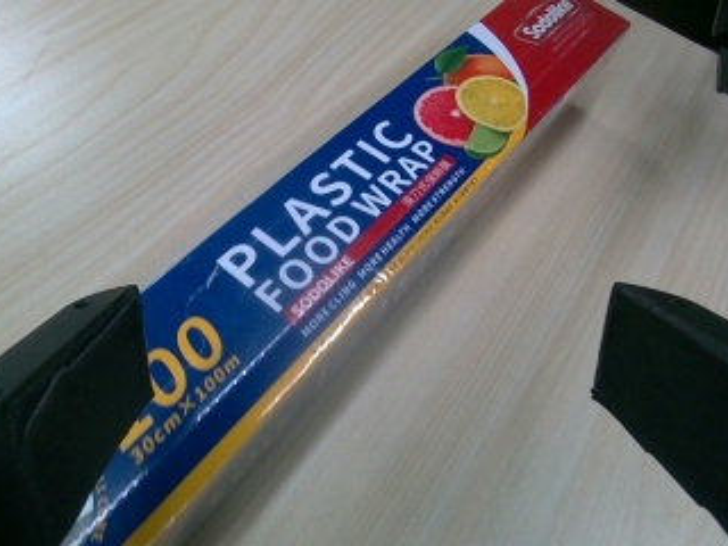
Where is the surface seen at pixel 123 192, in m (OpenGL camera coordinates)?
(-0.104, 0.035, -0.206)

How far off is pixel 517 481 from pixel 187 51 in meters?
0.25

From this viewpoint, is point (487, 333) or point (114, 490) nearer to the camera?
point (114, 490)

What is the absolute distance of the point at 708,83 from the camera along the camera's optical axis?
1.042 ft

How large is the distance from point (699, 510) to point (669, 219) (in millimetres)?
135

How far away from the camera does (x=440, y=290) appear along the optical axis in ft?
0.70

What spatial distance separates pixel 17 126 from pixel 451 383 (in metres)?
0.22

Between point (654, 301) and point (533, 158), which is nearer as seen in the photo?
point (654, 301)

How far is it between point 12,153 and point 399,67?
0.20m

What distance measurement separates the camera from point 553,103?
206 mm

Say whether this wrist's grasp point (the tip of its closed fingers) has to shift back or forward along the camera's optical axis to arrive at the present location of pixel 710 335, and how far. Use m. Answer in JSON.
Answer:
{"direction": "back", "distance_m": 0.039}

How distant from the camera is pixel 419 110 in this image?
0.19 meters

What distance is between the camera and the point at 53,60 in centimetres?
23.3

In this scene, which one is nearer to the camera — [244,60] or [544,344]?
[544,344]

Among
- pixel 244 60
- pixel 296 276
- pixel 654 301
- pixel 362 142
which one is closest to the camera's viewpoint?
pixel 654 301

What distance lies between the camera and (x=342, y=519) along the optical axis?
0.17m

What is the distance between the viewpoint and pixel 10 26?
0.781 ft

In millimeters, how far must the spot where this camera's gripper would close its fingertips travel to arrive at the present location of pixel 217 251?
55

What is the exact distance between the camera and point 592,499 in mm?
186

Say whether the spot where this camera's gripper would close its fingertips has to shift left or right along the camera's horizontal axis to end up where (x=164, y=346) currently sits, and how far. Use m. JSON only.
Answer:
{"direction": "left", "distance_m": 0.053}

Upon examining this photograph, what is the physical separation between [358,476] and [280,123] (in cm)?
16.5

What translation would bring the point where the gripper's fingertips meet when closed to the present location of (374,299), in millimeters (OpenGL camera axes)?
(3, 0, -37)

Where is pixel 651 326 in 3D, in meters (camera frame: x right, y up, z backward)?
(0.046, -0.009, -0.083)

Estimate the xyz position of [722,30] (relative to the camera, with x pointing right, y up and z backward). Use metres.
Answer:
(0.160, 0.109, -0.235)

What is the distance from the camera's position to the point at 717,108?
307 mm

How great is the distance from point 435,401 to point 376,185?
85 mm

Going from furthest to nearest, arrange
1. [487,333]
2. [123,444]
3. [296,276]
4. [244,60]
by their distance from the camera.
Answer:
[244,60]
[487,333]
[296,276]
[123,444]
